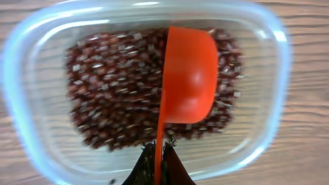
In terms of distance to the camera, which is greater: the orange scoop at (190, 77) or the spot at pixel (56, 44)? spot at pixel (56, 44)
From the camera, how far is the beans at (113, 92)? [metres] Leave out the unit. 0.133
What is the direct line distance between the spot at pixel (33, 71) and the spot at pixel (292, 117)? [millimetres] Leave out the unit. 291
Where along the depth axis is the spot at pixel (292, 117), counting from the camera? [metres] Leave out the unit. 0.210
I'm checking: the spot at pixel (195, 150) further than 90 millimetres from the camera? Yes.
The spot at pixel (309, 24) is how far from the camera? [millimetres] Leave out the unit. 173
